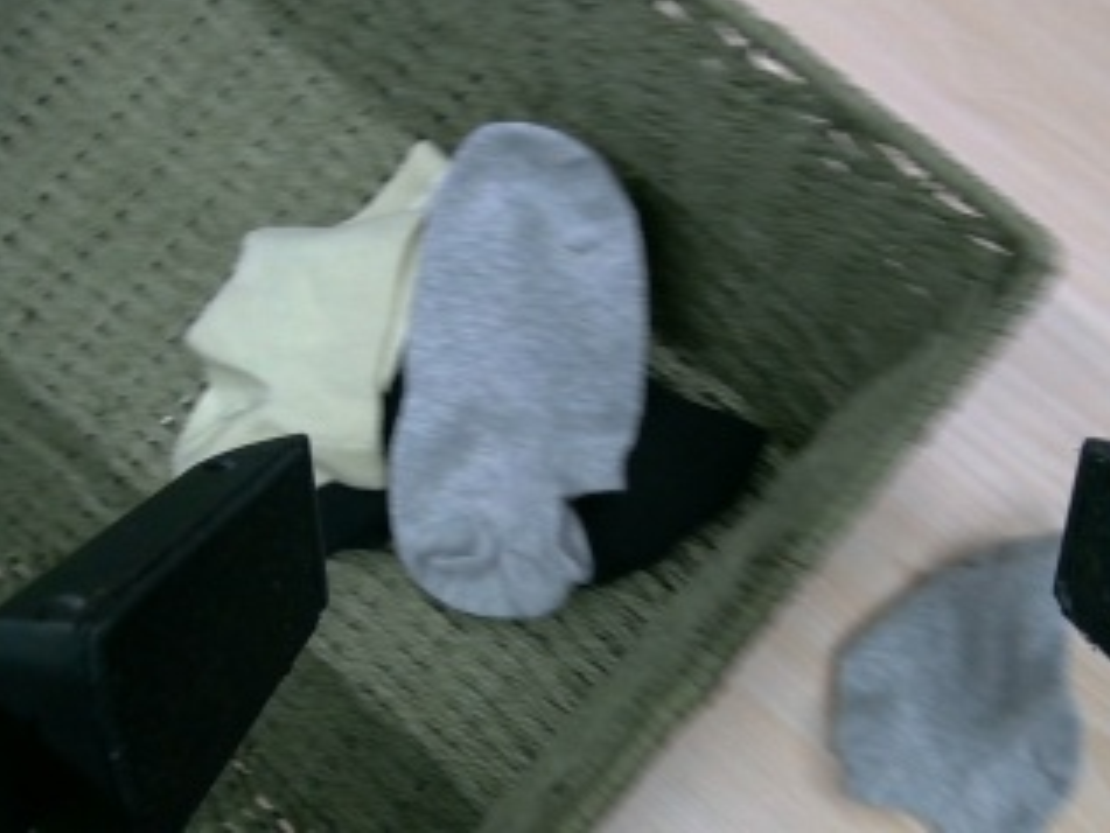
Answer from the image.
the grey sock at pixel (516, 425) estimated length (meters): 0.155
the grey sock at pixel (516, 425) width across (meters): 0.074
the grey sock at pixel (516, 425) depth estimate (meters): 0.238
